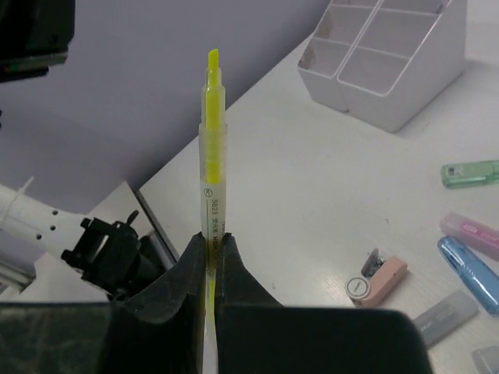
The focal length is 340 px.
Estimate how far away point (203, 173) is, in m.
0.13
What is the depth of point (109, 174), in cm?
72.1
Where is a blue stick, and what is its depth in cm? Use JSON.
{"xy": [473, 273], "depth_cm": 32.3}
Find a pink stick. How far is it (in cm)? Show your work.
Location: (473, 232)
Edge pixels: (467, 245), (479, 223)
Span in pixels = √((479 − 467)² + (245 − 223)²) = 25 px
Physical span ≈ 2.6 cm
Depth = focal length × physical span ÷ span in pixels = 340 × 2.6 ÷ 25 = 35.4 cm
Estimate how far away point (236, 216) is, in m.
0.54
